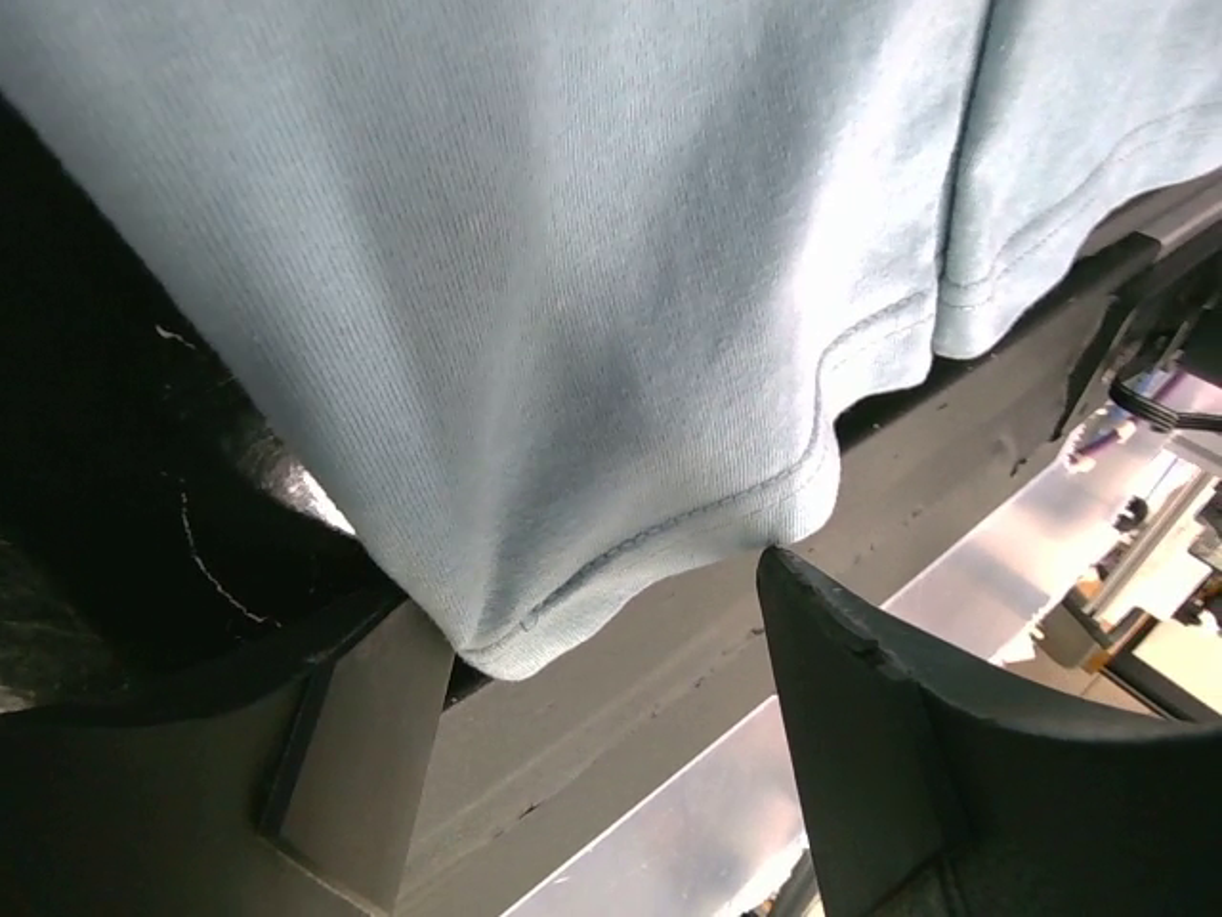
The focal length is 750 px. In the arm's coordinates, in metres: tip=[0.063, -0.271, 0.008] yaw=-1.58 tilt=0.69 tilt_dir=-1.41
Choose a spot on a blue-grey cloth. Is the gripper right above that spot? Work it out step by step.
Blue-grey cloth: pixel (558, 272)
Spot straight below the gripper: (604, 562)
Gap right in the picture ≈ -0.011 m
Gap up in the picture ≈ 0.068 m
Picture right, in the arm's axes = (cos(yaw), sin(yaw)) = (cos(-1.58), sin(-1.58)) = (-0.009, -1.000)
Picture up, in the arm's axes = (-sin(yaw), cos(yaw)) = (1.000, -0.009)
Move = gap right × picture right + gap up × picture up = -0.011 × (-0.009, -1.000) + 0.068 × (1.000, -0.009) = (0.068, 0.010) m
Goal = tip + move = (0.063, -0.271) + (0.068, 0.010) = (0.131, -0.261) m
Distance to move = √(0.068² + 0.010²) = 0.069 m
Lined up (within 0.02 m)? 0.069 ≥ 0.02, so no
